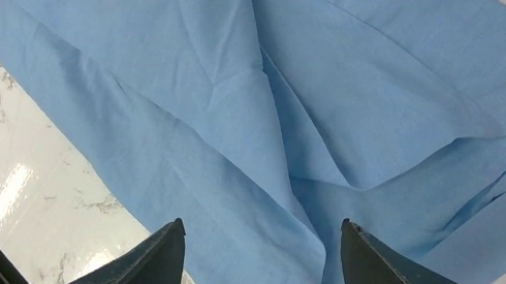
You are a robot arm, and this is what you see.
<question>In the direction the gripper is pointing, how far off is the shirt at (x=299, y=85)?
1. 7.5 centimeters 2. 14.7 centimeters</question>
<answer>2.</answer>
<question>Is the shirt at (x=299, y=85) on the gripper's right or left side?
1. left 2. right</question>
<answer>2.</answer>
